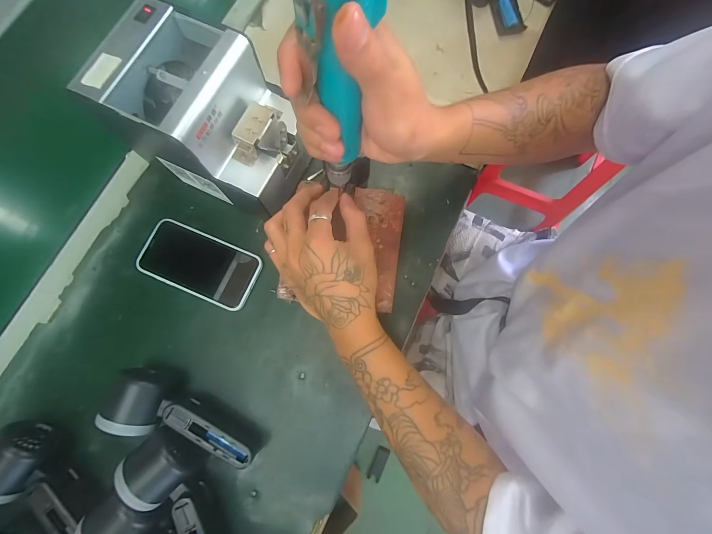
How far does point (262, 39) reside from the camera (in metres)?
0.469

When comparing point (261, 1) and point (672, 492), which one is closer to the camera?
point (672, 492)

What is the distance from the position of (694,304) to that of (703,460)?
88 mm

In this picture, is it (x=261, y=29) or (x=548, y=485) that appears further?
(x=261, y=29)

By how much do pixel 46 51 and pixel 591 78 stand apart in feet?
2.647

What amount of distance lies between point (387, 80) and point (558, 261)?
256 mm

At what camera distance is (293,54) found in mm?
187

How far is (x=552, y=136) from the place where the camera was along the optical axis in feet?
1.025

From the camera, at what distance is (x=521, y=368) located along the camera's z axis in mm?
298

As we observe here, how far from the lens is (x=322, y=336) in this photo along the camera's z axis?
36.9cm

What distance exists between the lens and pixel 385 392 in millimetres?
284

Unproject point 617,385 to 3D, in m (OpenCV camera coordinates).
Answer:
(0.182, 0.083, 0.214)

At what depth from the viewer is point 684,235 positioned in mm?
207

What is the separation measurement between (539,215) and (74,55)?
126.2 cm

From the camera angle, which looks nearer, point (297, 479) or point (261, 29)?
point (297, 479)

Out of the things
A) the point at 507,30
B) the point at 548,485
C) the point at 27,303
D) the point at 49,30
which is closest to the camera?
the point at 548,485

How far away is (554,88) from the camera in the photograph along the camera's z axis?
0.298 metres

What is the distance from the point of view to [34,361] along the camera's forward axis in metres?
0.361

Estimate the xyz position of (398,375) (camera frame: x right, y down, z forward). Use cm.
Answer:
(4.0, 10.0, 28.4)

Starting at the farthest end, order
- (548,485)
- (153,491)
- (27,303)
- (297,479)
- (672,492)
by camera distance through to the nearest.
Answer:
(27,303) → (297,479) → (153,491) → (548,485) → (672,492)

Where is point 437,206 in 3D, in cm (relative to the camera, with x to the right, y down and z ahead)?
(10.9, -8.1, 41.2)

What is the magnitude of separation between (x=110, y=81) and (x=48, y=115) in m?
0.440

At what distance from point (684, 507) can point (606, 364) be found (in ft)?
0.274
